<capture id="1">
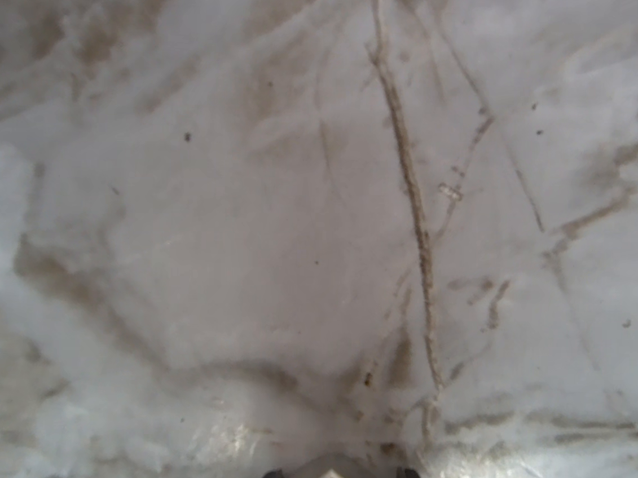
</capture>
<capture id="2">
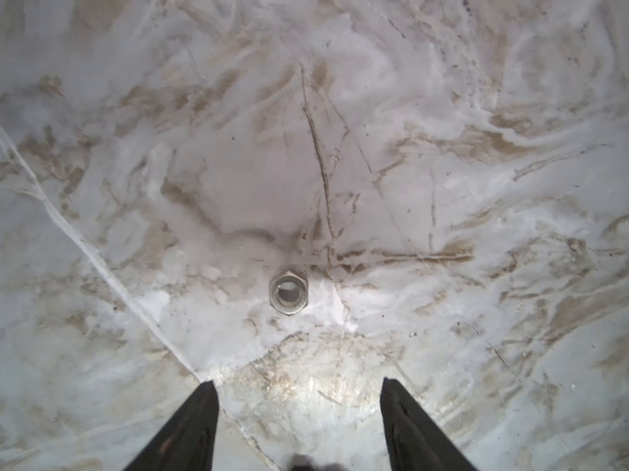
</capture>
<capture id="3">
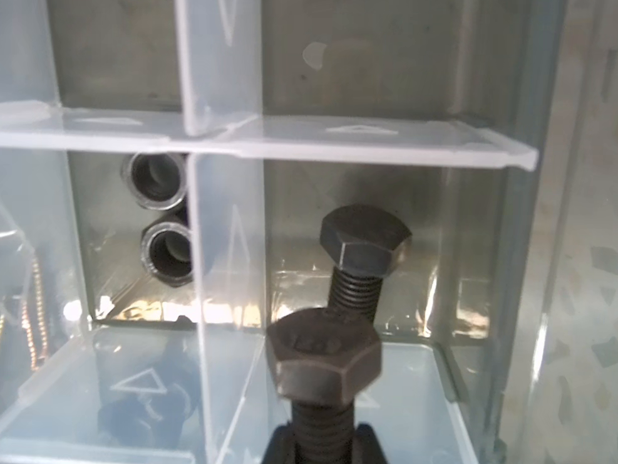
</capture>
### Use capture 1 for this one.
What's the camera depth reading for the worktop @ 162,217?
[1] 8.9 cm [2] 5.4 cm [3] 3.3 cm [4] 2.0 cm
1

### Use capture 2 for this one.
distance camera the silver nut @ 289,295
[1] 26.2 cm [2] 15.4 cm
2

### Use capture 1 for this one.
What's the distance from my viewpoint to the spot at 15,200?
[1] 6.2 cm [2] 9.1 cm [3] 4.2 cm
2

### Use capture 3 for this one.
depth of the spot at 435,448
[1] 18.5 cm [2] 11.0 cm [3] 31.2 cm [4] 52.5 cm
2

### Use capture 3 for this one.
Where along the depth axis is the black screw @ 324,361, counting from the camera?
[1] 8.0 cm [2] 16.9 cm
1

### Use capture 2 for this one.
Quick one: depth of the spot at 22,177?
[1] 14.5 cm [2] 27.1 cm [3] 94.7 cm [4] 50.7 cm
1

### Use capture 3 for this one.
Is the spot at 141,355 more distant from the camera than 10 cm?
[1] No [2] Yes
2

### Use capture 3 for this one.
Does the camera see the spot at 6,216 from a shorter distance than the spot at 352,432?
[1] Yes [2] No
2

